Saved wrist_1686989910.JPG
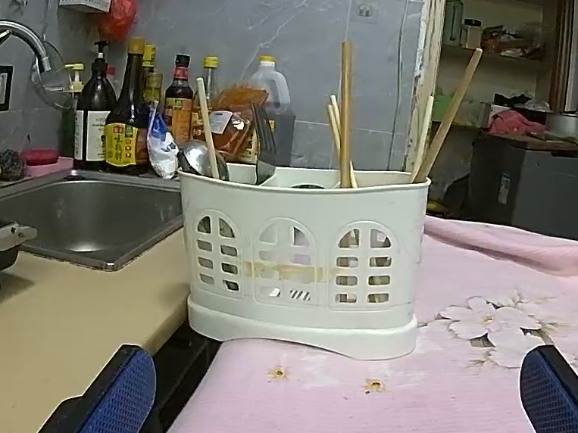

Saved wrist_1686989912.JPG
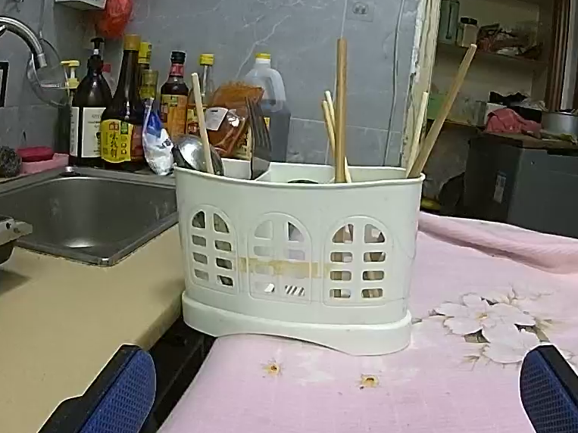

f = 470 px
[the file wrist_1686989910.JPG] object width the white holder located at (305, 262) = 17.5 cm
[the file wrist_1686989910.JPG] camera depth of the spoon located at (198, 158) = 34.0 cm
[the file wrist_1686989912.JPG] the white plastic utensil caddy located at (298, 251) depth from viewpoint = 31.3 cm
